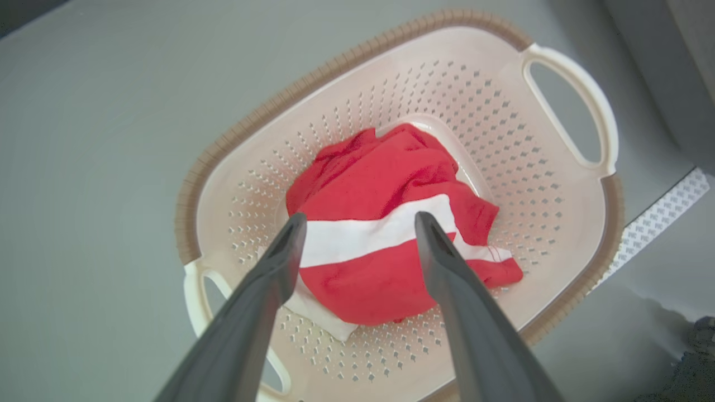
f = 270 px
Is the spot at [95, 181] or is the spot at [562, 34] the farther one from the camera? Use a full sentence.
Between the spot at [95, 181] and the spot at [562, 34], the more distant from the lens is the spot at [562, 34].
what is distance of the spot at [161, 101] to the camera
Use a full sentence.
The spot at [161, 101] sits 294 mm from the camera.
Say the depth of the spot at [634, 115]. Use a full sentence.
From where the picture was taken, the spot at [634, 115] is about 326 mm away.
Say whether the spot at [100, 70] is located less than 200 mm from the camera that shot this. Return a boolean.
False
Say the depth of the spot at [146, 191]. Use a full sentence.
The spot at [146, 191] lies at roughly 289 mm from the camera.
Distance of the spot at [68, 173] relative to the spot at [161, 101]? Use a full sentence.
The estimated distance from the spot at [68, 173] to the spot at [161, 101] is 125 mm.
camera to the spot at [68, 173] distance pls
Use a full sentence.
The spot at [68, 173] appears at a camera distance of 276 mm.
